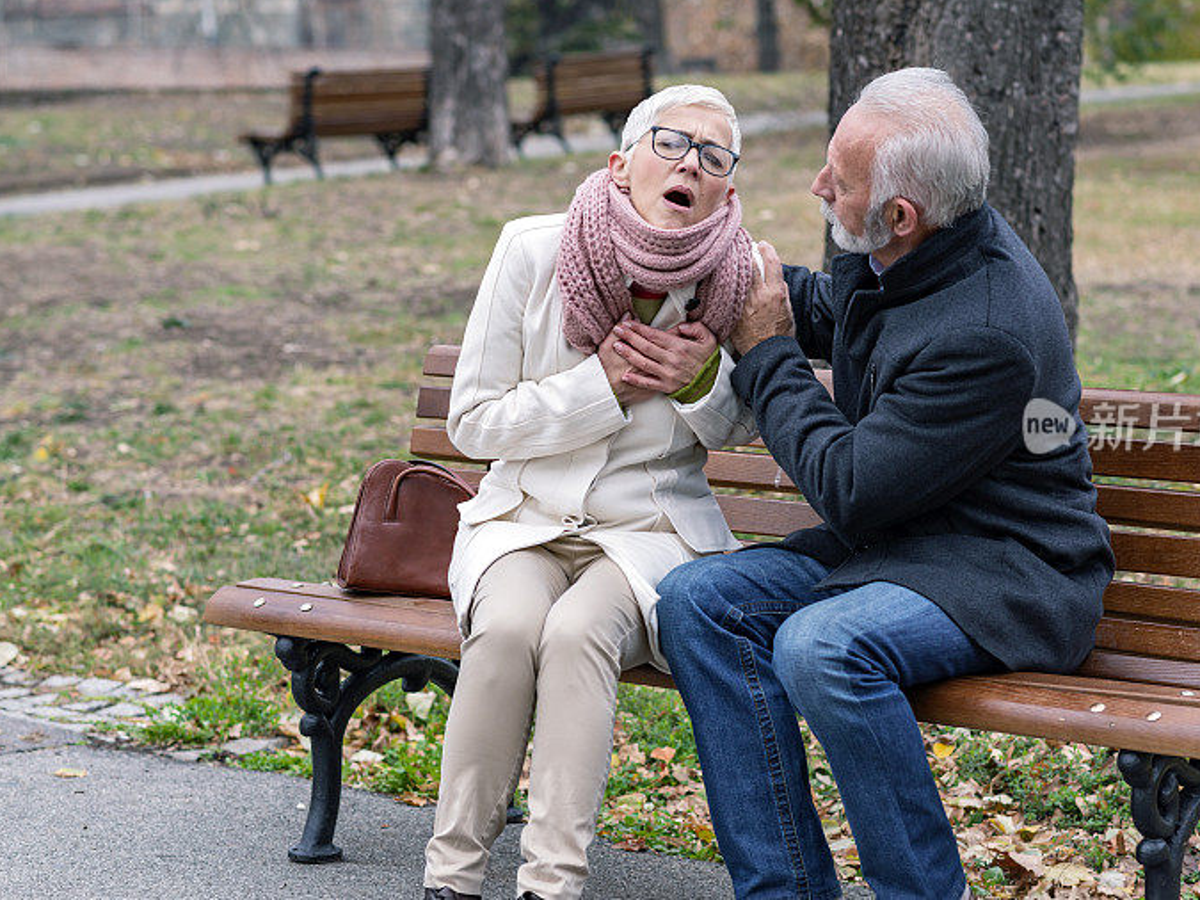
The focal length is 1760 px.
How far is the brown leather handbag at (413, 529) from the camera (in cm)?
376.4
